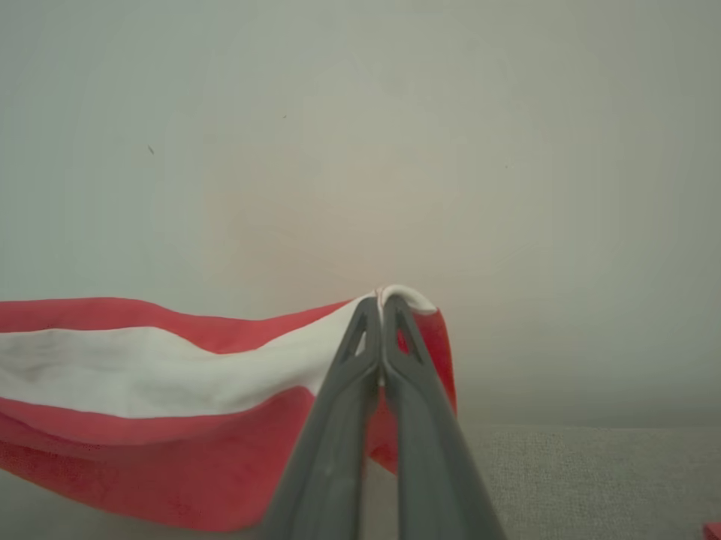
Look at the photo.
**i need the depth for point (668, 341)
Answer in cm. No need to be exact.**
It's 30 cm away.

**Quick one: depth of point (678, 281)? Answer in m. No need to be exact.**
Maybe 0.28 m.

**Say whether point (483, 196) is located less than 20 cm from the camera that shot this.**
no

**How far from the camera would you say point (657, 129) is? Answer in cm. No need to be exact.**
Its depth is about 26 cm.

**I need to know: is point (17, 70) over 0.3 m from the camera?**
yes

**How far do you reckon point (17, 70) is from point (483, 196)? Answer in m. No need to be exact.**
Looks like 0.54 m.

